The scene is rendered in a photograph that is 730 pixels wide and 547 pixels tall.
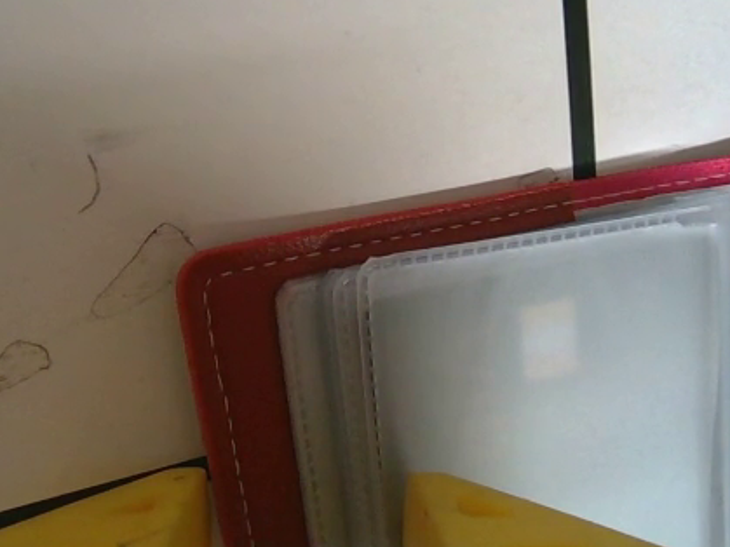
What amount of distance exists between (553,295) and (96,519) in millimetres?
66

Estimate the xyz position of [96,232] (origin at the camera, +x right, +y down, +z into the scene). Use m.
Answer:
(-0.033, -0.005, 0.083)

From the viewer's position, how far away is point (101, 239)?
0.273 ft

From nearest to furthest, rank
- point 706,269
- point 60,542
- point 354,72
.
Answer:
point 60,542
point 354,72
point 706,269

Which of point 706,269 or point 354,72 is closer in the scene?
point 354,72

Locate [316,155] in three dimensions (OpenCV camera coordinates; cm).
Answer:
(-0.7, -1.6, 9.0)

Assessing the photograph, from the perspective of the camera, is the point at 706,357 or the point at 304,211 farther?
the point at 706,357

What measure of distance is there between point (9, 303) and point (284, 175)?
0.125 ft

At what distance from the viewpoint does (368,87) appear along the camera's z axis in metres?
0.091

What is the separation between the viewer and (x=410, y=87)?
93 mm

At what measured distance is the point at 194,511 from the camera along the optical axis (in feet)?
0.272

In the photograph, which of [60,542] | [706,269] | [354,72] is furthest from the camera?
[706,269]

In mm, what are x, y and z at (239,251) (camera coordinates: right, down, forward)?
(-16, -3, 86)

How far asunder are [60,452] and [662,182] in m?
0.094

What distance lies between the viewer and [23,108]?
0.077 meters

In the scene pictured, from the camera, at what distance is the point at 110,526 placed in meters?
0.072

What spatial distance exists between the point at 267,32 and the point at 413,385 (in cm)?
5.0

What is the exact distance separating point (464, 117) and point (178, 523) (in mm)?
64

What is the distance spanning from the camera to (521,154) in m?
0.101

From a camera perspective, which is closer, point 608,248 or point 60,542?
point 60,542

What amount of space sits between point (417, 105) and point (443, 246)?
19 millimetres

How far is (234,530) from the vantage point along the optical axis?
3.60 inches

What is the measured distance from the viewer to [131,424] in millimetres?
90
